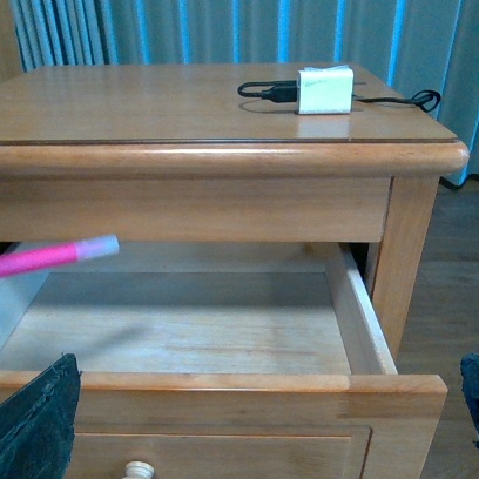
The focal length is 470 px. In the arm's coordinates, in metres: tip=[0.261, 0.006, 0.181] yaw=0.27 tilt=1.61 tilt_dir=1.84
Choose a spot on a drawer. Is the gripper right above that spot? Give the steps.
Drawer: at (202, 325)
Spot straight below the gripper: below the image
Gap right in the image ≈ -0.038 m
Gap up in the image ≈ 0.312 m
Image right, in the arm's axes = (cos(yaw), sin(yaw)) = (cos(0.27), sin(0.27)) = (0.964, 0.267)
Image up, in the arm's axes = (-sin(yaw), cos(yaw)) = (-0.267, 0.964)
Move = gap right × image right + gap up × image up = -0.038 × (0.964, 0.267) + 0.312 × (-0.267, 0.964) = (-0.120, 0.291) m
New position = tip + move = (0.261, 0.006) + (-0.120, 0.291) = (0.141, 0.297) m
Length of the move = √((-0.120)² + 0.291²) = 0.315 m
Lined up (within 0.02 m)? 0.315 ≥ 0.02, so no
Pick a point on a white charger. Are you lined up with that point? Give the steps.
White charger: at (325, 88)
Spot straight below the gripper: below the image
Gap right in the image ≈ 0.081 m
Gap up in the image ≈ 0.361 m
Image right, in the arm's axes = (cos(yaw), sin(yaw)) = (cos(0.27), sin(0.27)) = (0.964, 0.267)
Image up, in the arm's axes = (-sin(yaw), cos(yaw)) = (-0.267, 0.964)
Move = gap right × image right + gap up × image up = 0.081 × (0.964, 0.267) + 0.361 × (-0.267, 0.964) = (-0.018, 0.370) m
New position = tip + move = (0.261, 0.006) + (-0.018, 0.370) = (0.243, 0.376) m
Length of the move = √((-0.018)² + 0.370²) = 0.370 m
Lined up (within 0.02 m)? 0.370 ≥ 0.02, so no
